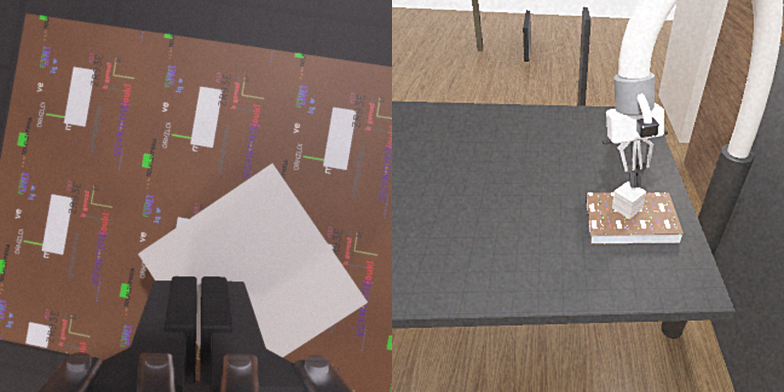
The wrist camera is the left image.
(1) Along the gripper's pointing direction, how far is the fingertip plane from the book at pixel x=200, y=132?
Solution: approx. 67 millimetres
(2) How far is the book at pixel x=200, y=132 from the tool's pointing line, up or down, in the wrist camera image?
Solution: up: 38 millimetres
